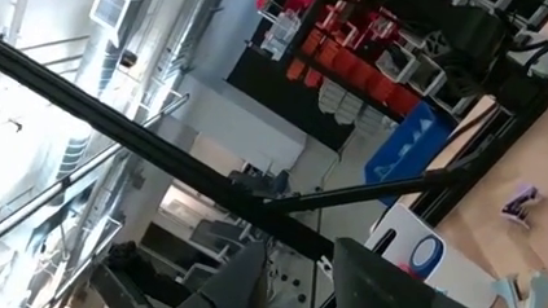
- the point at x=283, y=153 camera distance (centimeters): 499.4
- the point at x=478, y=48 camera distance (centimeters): 53.4
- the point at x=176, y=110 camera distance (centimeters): 503.8
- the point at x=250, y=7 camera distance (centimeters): 476.7
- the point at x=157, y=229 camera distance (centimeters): 469.5
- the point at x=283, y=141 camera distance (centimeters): 498.5
